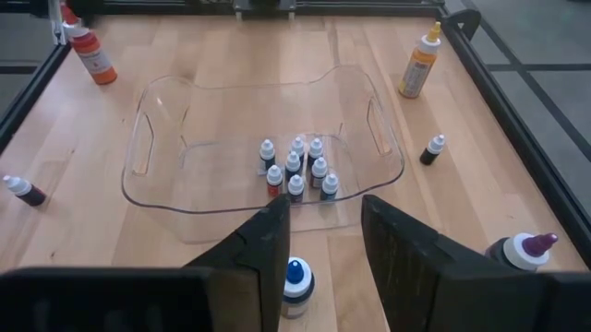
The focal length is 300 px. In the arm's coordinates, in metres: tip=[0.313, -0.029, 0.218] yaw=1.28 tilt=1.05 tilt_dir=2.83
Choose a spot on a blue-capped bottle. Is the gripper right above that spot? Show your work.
Blue-capped bottle: at (295, 281)
Spot straight below the gripper: below the picture
Offset right in the picture ~ -0.005 m
Offset up in the picture ~ 0.025 m
Picture right, in the arm's axes = (cos(yaw), sin(yaw)) = (cos(1.28), sin(1.28)) = (0.287, 0.958)
Picture up, in the arm's axes = (-sin(yaw), cos(yaw)) = (-0.958, 0.287)
Move = offset right * picture right + offset up * picture up = -0.005 * (0.287, 0.958) + 0.025 * (-0.958, 0.287) = (-0.025, 0.002) m
Target = tip + move = (0.313, -0.029) + (-0.025, 0.002) = (0.288, -0.027) m
Length of the move = sqrt((-0.025)**2 + 0.002**2) = 0.025 m
Lined up (within 0.02 m)? 0.025 >= 0.02, so no
